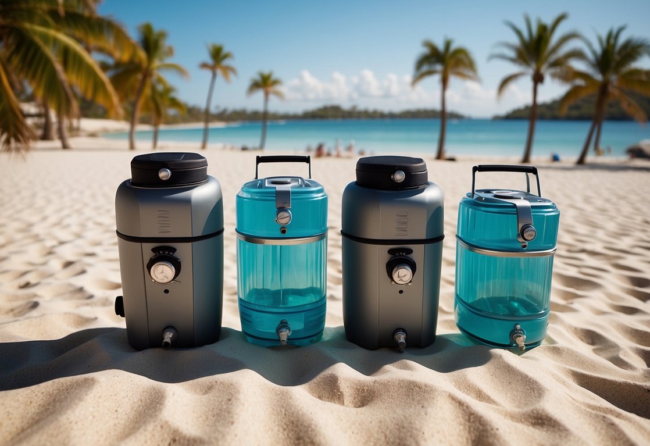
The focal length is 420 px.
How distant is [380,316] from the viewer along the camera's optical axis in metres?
2.16

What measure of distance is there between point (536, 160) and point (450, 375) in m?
21.0

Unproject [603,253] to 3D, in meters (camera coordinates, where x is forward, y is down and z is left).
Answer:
(3.93, 0.29, -2.65)

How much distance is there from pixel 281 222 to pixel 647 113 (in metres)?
95.2

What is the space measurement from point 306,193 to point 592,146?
4925 cm

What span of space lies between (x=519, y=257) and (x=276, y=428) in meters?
1.48

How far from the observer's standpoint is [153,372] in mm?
1941

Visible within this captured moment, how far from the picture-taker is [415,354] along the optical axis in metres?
2.16

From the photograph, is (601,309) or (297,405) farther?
(601,309)

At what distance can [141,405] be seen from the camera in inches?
65.3

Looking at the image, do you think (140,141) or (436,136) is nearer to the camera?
(140,141)

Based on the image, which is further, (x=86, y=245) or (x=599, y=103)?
(x=599, y=103)

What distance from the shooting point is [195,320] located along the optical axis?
7.02 ft

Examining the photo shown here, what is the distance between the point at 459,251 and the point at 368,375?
89 centimetres

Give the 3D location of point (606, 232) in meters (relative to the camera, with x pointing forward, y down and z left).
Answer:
(4.68, 0.11, -3.19)

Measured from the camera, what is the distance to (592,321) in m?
2.57

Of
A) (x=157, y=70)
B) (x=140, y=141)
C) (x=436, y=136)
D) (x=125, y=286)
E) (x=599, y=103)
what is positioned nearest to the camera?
(x=125, y=286)

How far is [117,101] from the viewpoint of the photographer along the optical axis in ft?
35.9

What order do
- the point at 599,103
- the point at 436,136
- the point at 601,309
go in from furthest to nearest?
1. the point at 436,136
2. the point at 599,103
3. the point at 601,309

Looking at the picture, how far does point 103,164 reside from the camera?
1189 centimetres

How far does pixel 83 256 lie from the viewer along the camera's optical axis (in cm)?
379

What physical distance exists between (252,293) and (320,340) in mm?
457

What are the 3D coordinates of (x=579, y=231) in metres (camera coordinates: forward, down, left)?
(4.76, 0.10, -2.94)
